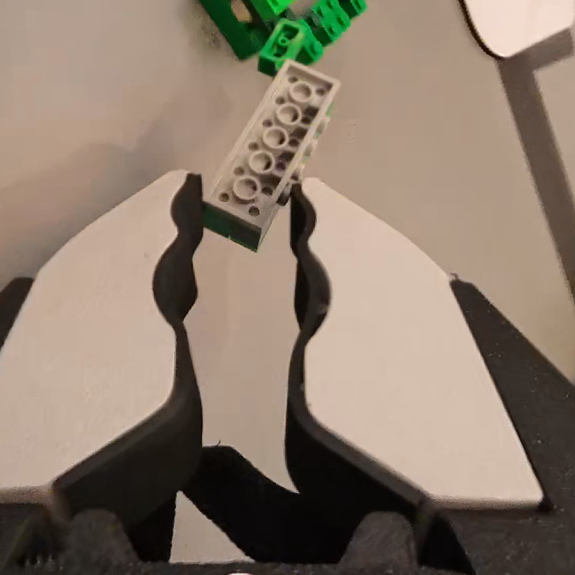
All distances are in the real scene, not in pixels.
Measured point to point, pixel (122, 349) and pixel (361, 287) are 40 millimetres apart.
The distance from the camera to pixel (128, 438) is 69 millimetres.
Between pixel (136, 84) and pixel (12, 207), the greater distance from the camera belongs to pixel (136, 84).
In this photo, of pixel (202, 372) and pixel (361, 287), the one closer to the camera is pixel (361, 287).
